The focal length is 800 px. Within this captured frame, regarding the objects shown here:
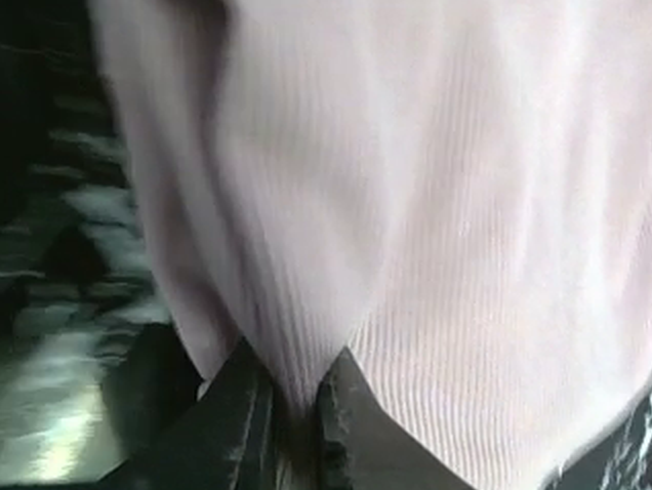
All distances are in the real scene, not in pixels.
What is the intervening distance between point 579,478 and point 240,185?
231 mm

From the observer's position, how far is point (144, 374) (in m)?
0.159

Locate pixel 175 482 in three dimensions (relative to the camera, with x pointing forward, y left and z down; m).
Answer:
(0.080, 0.015, 0.024)

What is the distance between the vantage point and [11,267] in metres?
0.135

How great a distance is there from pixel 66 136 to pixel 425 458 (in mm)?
84

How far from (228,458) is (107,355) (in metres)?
0.071

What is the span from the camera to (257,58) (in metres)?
0.123

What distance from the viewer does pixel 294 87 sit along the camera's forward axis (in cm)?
12.6

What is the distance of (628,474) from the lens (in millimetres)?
330

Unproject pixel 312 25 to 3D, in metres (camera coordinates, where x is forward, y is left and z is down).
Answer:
(0.128, 0.002, -0.035)

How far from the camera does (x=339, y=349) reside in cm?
13.4

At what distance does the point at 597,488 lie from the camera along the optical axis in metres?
0.314

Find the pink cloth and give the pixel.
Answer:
[431, 111]

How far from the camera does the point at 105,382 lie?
0.503ft

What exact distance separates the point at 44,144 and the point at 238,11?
0.133 ft
